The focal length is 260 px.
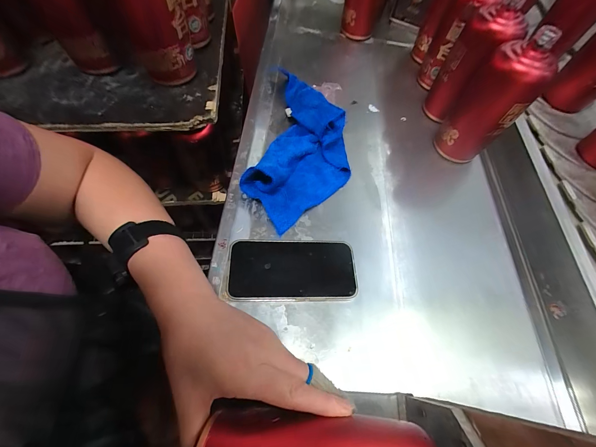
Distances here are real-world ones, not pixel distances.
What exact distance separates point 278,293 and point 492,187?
39.9cm

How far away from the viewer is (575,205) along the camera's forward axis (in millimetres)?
393

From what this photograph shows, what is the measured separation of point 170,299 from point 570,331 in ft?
1.589

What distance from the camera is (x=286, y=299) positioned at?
1.015 feet

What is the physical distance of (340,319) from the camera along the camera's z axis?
1.044ft

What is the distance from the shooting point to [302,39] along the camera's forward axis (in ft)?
1.867

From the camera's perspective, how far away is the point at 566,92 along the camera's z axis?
1.581ft

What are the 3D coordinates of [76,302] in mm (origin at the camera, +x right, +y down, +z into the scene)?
(-170, 61, 202)

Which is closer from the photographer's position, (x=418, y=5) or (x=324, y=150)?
(x=324, y=150)

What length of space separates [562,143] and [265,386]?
0.623m

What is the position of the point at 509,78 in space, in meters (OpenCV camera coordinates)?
(0.276, -0.189, 0.344)

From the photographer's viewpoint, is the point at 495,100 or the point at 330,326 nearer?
the point at 330,326

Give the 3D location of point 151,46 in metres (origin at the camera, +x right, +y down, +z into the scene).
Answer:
(-0.204, -0.246, 0.366)

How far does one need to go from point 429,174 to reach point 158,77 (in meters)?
0.475

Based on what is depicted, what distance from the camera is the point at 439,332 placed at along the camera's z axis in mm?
490

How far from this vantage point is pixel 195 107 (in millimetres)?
389

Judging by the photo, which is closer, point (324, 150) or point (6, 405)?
point (6, 405)

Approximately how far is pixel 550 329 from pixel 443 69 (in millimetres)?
433

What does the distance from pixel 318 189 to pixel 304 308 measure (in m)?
0.176

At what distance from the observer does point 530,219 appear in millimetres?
400

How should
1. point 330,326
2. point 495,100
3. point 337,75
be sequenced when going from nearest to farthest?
point 330,326 → point 495,100 → point 337,75

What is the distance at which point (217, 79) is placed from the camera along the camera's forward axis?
0.419 metres

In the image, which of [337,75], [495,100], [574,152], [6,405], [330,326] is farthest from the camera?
[337,75]
